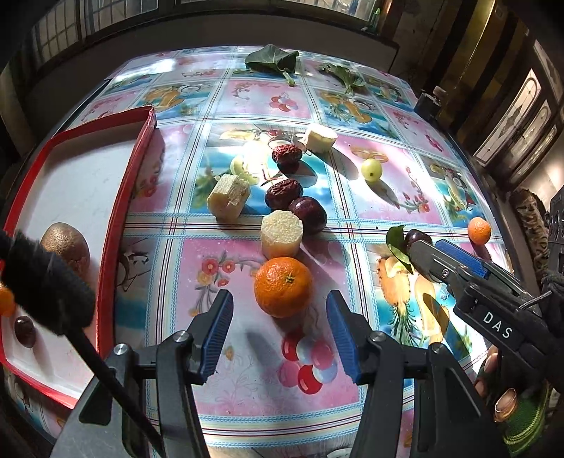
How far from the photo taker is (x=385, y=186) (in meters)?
0.21

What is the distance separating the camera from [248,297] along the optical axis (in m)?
0.14

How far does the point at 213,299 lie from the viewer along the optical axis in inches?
5.32

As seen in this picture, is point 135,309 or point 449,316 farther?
point 449,316

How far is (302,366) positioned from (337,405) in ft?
0.13

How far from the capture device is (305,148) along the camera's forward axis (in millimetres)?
218

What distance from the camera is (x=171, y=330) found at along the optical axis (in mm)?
120

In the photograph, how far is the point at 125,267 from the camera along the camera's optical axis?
13.3 centimetres

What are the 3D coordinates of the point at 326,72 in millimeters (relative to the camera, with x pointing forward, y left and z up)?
(361, -101, 359)

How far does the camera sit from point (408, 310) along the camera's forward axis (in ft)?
0.49

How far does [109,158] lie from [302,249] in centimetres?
23.2

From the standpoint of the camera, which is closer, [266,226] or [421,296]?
[266,226]

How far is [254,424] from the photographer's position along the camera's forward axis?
3.89 inches

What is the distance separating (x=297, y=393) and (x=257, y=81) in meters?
0.41

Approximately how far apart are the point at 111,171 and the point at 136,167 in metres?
0.05

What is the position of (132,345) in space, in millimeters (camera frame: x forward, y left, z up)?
(109, 100, -72)

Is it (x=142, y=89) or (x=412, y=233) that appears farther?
(x=142, y=89)
